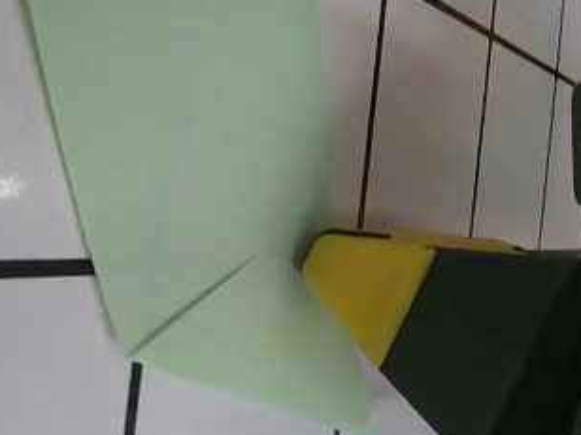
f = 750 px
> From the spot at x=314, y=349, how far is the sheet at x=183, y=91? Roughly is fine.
4 inches
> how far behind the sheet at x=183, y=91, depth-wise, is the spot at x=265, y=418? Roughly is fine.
2 inches
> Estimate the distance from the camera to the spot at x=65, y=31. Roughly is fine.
6 inches
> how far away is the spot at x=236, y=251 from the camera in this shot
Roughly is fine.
8 inches
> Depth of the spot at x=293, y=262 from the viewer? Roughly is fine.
9 inches
